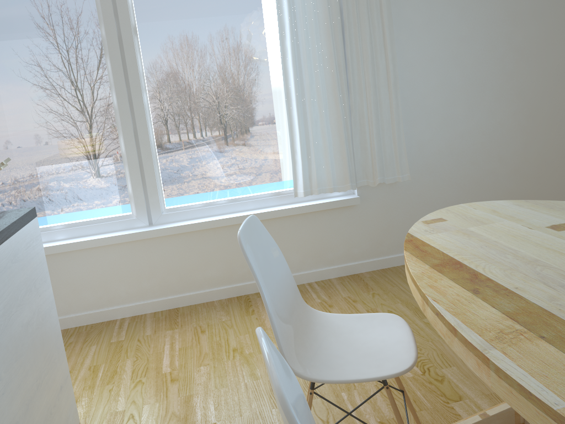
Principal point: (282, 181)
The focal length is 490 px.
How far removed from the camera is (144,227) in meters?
3.09

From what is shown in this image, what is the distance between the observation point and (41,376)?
1717 mm

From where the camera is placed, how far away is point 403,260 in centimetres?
343

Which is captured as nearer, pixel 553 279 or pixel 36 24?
pixel 553 279

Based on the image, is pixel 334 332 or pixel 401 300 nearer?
pixel 334 332

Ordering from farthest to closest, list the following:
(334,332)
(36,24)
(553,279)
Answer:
1. (36,24)
2. (334,332)
3. (553,279)

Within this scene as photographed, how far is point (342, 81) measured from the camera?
3.04 m

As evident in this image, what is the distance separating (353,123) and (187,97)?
1059mm

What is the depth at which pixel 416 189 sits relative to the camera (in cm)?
337

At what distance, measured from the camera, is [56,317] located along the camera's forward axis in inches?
77.7

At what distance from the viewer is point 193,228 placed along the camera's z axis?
3048 mm

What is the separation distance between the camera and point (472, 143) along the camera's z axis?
3408 mm

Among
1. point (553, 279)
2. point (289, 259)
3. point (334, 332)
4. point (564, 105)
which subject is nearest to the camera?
point (553, 279)

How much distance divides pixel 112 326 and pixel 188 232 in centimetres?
72

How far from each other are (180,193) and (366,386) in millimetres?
1663

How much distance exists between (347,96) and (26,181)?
2028 mm

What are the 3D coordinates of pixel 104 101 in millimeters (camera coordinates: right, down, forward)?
(-1082, -484, 2961)

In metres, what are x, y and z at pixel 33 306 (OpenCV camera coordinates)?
(-0.89, 0.45, 1.74)

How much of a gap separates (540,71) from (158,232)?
111 inches

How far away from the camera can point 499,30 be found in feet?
10.9

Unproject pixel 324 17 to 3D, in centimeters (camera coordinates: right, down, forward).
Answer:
(25, -100, 297)

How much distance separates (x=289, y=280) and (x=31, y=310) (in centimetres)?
91

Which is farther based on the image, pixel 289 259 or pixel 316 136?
pixel 289 259
